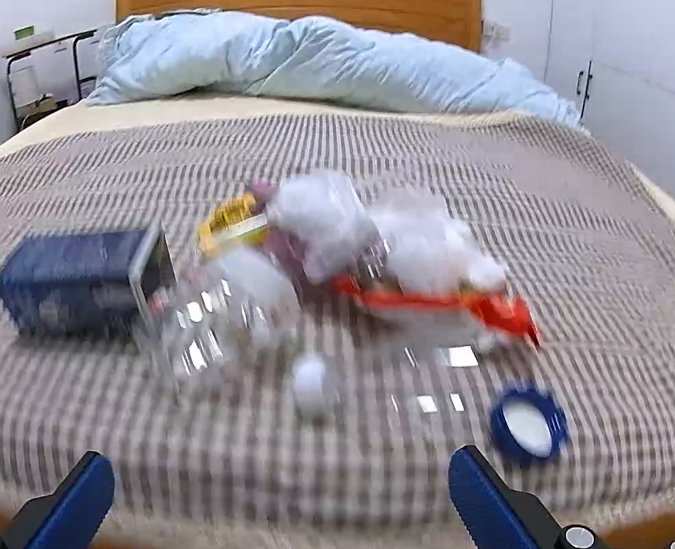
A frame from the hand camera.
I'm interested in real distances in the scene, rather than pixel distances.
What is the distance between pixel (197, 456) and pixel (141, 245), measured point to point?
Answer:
about 14.5 cm
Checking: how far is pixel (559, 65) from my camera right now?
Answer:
about 180.7 cm
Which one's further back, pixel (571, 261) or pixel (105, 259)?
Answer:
pixel (571, 261)
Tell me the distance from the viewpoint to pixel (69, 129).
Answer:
about 92.1 cm
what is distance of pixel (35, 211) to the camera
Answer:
about 49.0 cm
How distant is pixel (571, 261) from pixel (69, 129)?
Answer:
about 115.5 cm
